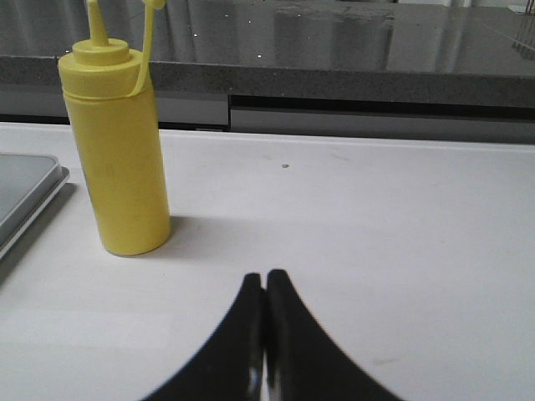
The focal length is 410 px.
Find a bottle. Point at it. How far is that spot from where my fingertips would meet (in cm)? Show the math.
Where the fingertips would meet: pixel (275, 303), depth ≈ 11.7 cm
Bottle: pixel (109, 92), depth ≈ 28.0 cm
Forward = object depth - fingertip depth = 28.0 - 11.7 = 16.3 cm
Right of the fingertips ≈ -10.8 cm
Down from the fingertips ≈ -9.9 cm
Total distance = √(forward² + right² + down²) = √(16.3² + (-10.8)² + (-9.9)²) = 21.9 cm
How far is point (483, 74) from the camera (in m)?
0.514
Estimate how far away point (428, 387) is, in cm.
26.3
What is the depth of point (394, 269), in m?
0.354
